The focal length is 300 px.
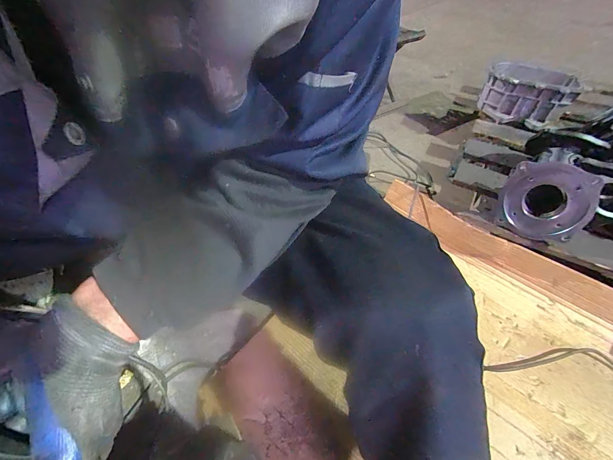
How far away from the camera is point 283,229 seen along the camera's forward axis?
0.26 m

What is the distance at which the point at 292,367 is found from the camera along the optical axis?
0.57 metres

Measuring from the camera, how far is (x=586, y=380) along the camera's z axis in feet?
1.79

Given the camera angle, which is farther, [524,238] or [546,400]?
[524,238]

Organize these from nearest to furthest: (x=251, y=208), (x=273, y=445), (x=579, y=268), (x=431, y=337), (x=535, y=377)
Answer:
(x=431, y=337)
(x=251, y=208)
(x=273, y=445)
(x=535, y=377)
(x=579, y=268)

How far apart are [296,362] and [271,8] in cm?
56.6

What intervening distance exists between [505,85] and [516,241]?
0.54m

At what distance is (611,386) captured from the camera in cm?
53.6

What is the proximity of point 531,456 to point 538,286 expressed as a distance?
34.0 cm

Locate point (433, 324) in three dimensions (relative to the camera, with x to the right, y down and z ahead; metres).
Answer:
(0.087, 0.065, 0.204)

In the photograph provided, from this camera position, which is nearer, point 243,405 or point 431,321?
point 431,321

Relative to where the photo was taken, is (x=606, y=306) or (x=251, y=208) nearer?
(x=251, y=208)

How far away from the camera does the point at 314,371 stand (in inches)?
22.28

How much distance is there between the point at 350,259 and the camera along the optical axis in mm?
249

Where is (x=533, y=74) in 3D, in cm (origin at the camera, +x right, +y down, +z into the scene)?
(66.7, -45.6, 87.2)

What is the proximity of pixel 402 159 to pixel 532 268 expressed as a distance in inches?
21.62

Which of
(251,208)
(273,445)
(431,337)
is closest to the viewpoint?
(431,337)

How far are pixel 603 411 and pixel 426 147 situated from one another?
2.814 feet

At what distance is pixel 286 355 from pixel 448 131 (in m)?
1.06

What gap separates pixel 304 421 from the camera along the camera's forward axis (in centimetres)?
51.4

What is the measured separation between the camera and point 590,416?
50.5 centimetres

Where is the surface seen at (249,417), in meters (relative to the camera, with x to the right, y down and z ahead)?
(-0.099, 0.326, 0.517)

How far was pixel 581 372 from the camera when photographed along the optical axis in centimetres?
55.5
